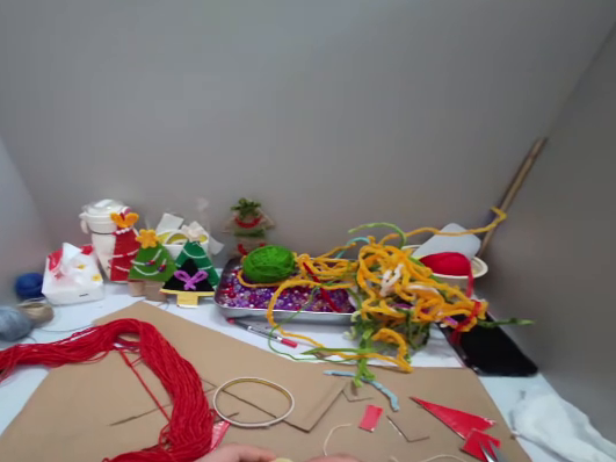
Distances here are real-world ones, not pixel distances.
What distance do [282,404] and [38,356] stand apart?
0.324 metres

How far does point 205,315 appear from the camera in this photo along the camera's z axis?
540mm

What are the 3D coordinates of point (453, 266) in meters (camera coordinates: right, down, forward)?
(0.215, 0.077, 0.602)

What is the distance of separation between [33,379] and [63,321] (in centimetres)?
14.4

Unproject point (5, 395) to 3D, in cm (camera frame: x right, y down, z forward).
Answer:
(-36.1, 25.3, 32.5)

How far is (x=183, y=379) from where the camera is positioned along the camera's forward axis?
0.363 metres

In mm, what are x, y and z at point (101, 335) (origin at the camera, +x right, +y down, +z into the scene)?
(-282, 184, 429)

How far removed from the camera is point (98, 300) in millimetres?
546

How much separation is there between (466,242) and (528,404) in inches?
13.69

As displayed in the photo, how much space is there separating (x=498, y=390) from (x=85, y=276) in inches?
24.61

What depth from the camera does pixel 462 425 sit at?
0.368m

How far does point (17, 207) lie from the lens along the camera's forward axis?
53.1 centimetres

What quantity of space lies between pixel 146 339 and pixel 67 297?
20.6 cm

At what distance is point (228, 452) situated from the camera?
21.3 centimetres

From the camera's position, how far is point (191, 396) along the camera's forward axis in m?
0.335

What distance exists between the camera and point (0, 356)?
358 mm

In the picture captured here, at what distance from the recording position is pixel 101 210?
1.820 feet

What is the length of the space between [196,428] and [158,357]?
0.133 m
